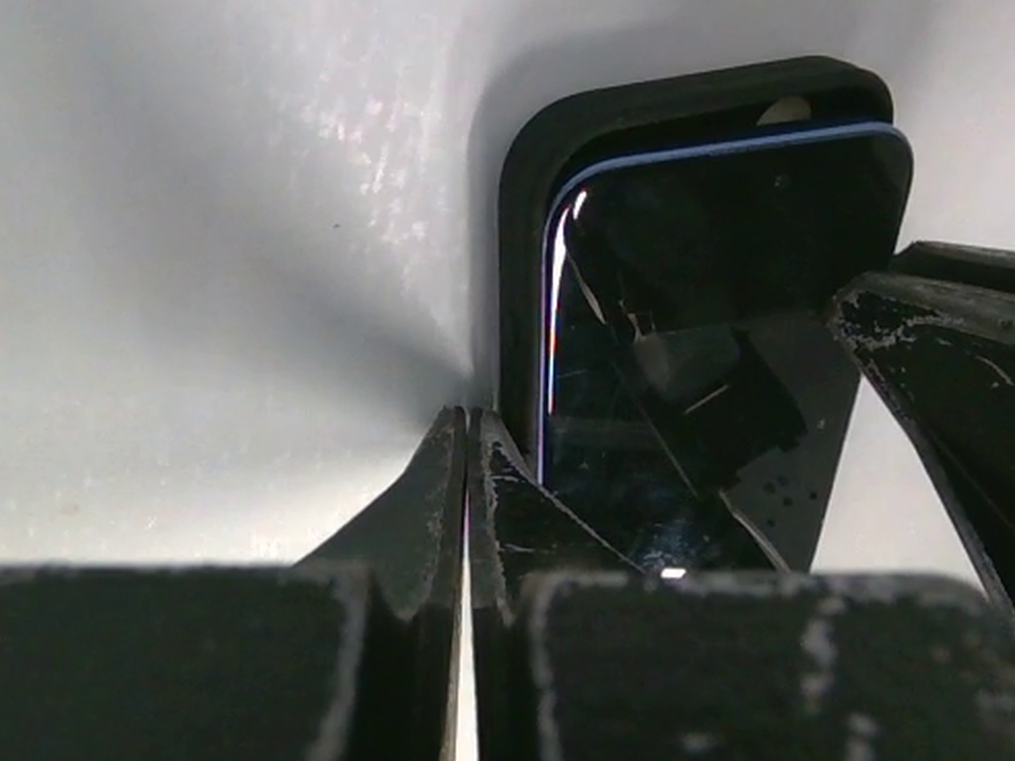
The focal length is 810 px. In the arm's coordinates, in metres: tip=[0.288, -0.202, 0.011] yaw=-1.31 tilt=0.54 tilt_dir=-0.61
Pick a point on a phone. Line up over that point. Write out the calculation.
Phone: pixel (698, 382)
Where the gripper would land: (463, 415)
Gap right in the image ≈ 0.040 m
Gap up in the image ≈ 0.006 m
Image right, in the arm's axes = (cos(yaw), sin(yaw)) = (cos(-1.31), sin(-1.31)) = (0.258, -0.966)
Image up, in the arm's axes = (-sin(yaw), cos(yaw)) = (0.966, 0.258)
Move = gap right · image right + gap up · image up = 0.040 · (0.258, -0.966) + 0.006 · (0.966, 0.258) = (0.016, -0.037) m
Target = tip + move = (0.288, -0.202) + (0.016, -0.037) = (0.304, -0.239) m
Distance to move = √(0.016² + (-0.037)²) = 0.040 m
Lined up before moving (within 0.02 m)? 0.040 ≥ 0.02, so no
